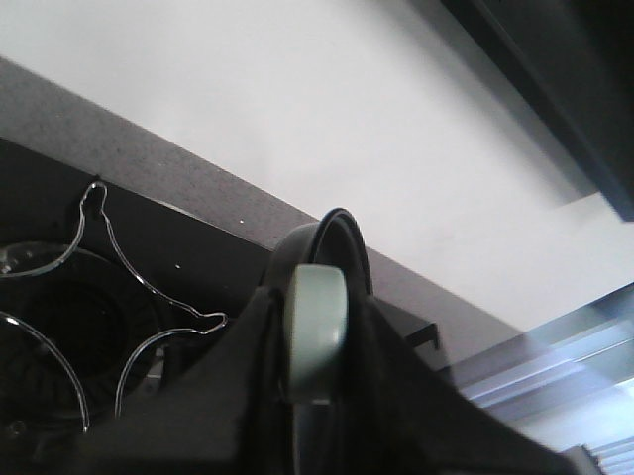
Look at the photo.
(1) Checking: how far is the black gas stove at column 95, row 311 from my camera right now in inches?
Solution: The camera is separated from the black gas stove at column 95, row 311 by 13 inches.
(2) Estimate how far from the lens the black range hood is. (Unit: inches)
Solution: By my estimate, the black range hood is 19 inches from the camera.
